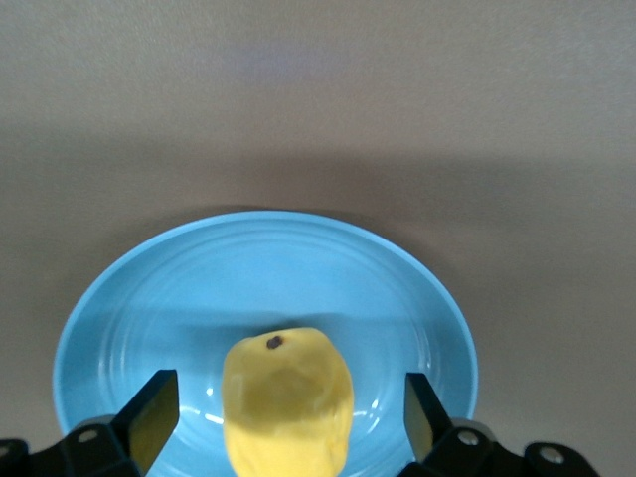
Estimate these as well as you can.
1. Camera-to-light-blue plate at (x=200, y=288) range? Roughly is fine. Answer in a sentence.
The camera is separated from the light-blue plate at (x=200, y=288) by 7 inches.
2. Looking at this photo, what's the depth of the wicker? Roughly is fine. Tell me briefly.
I can't tell, because I don't see any wicker.
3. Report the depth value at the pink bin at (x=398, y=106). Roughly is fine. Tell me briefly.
I can't find the pink bin in this picture.
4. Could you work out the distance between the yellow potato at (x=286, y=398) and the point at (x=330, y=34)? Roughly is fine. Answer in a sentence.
As the crow flies, the yellow potato at (x=286, y=398) to the point at (x=330, y=34) is 6 inches.
